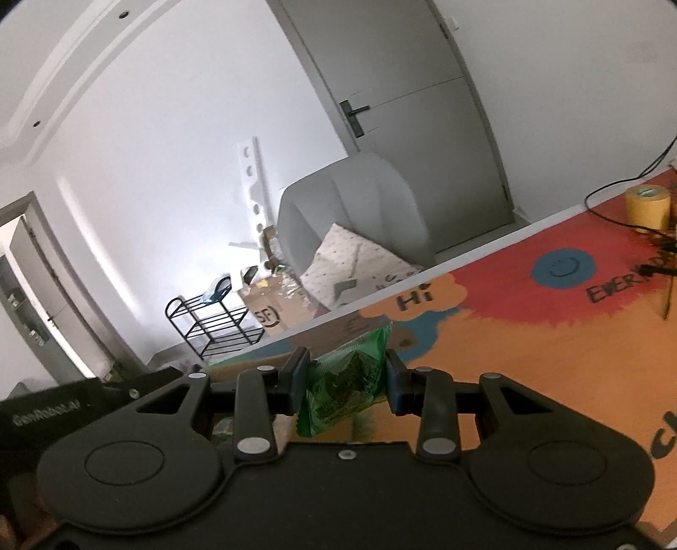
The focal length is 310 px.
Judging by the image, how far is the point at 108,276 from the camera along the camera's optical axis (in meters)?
2.165

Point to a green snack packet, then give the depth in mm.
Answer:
(345, 381), 126 mm

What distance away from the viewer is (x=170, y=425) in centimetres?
5.7

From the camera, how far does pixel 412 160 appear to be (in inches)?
69.50

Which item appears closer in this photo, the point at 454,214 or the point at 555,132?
the point at 555,132

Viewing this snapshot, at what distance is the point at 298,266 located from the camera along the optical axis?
1.040m

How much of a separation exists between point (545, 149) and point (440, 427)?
1.526 meters

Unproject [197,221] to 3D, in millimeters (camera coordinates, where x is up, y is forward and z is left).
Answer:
(394, 1941, 1004)

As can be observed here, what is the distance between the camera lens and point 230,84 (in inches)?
60.98

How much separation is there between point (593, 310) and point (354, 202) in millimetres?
863

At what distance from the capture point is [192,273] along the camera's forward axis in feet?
6.984

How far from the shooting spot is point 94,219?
6.308 ft

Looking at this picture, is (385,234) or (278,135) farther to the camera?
(278,135)

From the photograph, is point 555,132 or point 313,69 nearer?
point 555,132

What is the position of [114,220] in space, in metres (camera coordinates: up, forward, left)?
(0.461, 1.936, 1.806)

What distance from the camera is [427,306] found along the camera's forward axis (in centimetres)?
43.1

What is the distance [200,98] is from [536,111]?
6.086 ft

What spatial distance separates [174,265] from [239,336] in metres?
0.727
